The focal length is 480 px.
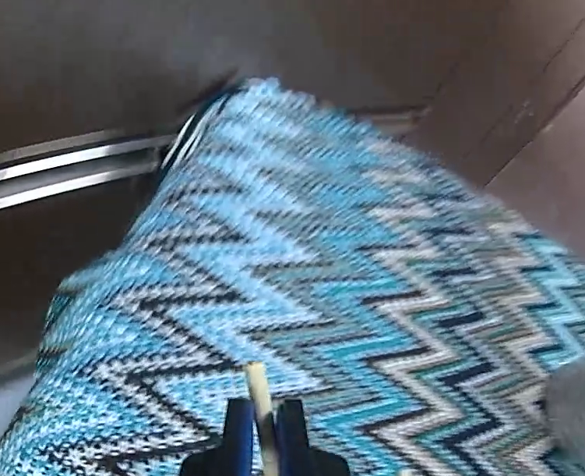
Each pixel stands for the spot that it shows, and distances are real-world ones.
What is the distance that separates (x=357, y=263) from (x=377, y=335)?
5.0 centimetres

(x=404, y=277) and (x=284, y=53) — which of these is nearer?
(x=404, y=277)

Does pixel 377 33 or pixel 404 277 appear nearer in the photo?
pixel 404 277

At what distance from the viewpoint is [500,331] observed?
0.324 m

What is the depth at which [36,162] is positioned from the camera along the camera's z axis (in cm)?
29.7

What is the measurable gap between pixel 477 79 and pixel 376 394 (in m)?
0.514

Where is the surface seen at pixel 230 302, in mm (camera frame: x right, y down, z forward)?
(-32, 33, 244)

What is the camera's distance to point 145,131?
1.135ft

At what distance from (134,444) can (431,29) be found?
44.9 centimetres

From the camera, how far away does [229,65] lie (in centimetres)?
34.1

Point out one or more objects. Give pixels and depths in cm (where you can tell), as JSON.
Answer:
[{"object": "zigzag cloth", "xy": [350, 261], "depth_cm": 29.8}, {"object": "pale wooden chopstick", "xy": [258, 385]}]

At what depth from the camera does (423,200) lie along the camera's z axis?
369 mm

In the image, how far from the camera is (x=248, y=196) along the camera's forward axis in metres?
0.294

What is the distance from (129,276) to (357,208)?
6.54 inches

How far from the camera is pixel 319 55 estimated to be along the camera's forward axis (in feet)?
1.274

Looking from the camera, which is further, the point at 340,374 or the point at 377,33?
the point at 377,33

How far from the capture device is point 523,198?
1.099 m

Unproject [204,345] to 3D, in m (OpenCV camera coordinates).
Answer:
(-0.042, 0.051, 0.224)
